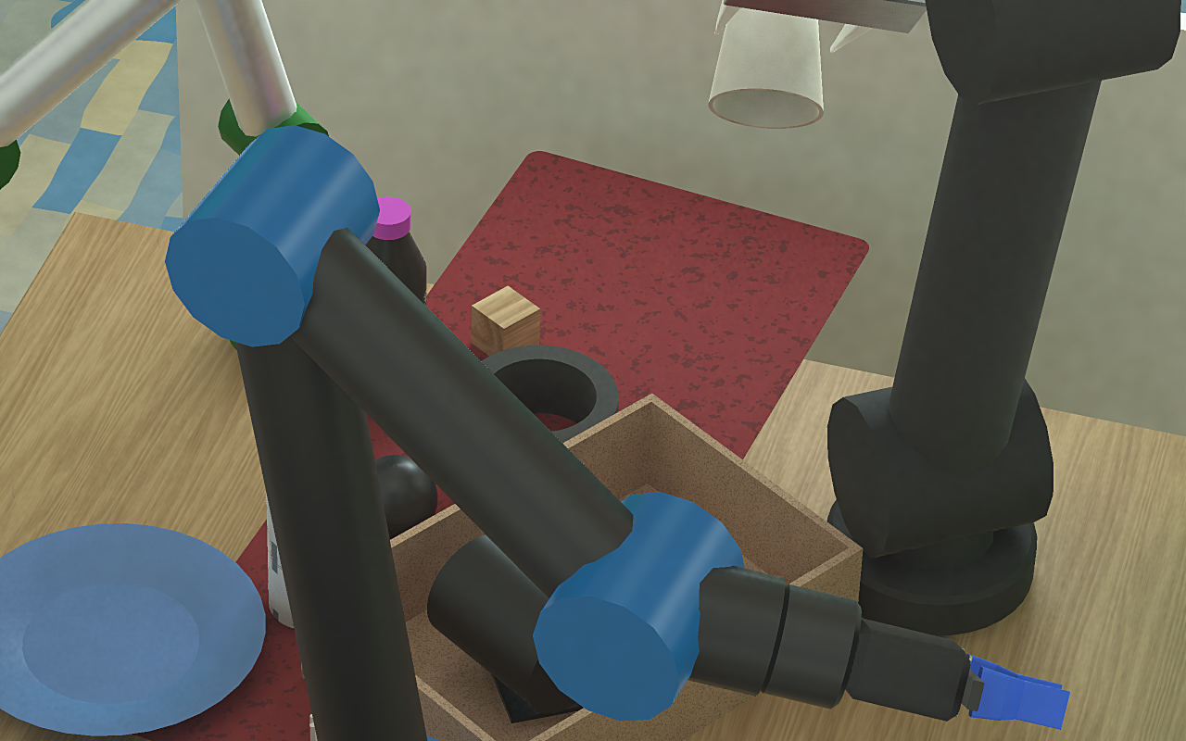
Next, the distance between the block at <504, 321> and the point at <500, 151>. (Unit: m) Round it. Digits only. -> 0.3
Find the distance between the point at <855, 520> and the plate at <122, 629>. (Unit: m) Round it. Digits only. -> 0.5
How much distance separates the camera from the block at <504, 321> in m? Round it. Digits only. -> 3.1
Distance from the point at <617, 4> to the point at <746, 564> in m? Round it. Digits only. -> 0.5
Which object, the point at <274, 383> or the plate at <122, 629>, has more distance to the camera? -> plate at <122, 629>
